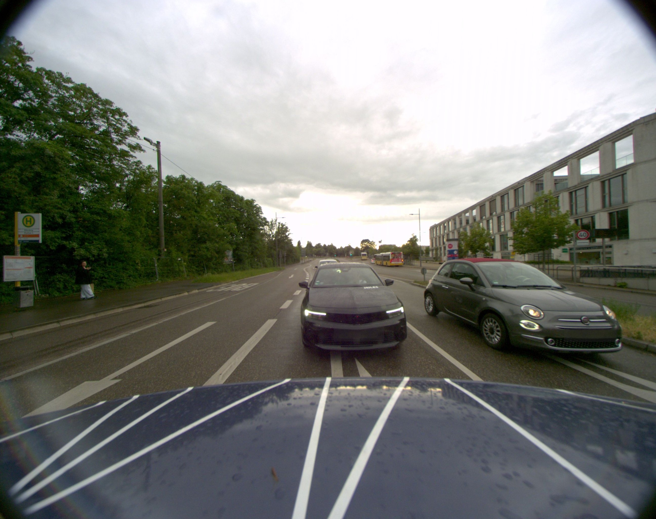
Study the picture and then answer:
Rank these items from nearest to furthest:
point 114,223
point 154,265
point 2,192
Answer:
point 2,192
point 114,223
point 154,265

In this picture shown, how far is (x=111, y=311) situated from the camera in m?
8.41

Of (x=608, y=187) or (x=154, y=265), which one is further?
(x=608, y=187)

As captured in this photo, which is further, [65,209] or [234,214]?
[234,214]

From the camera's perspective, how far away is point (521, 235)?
19035mm

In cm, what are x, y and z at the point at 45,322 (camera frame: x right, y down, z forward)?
(-835, 178, 678)

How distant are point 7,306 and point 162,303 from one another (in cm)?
527

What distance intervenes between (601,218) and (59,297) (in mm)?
48813

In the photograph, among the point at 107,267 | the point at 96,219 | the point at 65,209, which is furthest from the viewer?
the point at 107,267

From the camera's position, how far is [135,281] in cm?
1539

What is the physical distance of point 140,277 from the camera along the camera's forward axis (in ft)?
54.5

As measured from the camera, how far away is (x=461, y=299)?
4.59 m

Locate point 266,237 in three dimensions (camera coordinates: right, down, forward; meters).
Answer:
(-15.09, -5.86, 55.34)

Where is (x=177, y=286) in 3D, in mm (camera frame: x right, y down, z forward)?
(-10246, 1663, 15524)

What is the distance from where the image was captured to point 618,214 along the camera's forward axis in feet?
88.2

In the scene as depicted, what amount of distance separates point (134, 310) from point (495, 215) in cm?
6034

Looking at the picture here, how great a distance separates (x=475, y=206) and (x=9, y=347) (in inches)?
2771

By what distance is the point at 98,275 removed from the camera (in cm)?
1305

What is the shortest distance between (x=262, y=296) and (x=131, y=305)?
508 centimetres

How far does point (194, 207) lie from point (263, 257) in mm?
22368

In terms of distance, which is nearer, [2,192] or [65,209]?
[2,192]

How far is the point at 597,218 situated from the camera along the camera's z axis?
91.9 ft

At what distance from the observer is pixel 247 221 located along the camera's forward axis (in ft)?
127
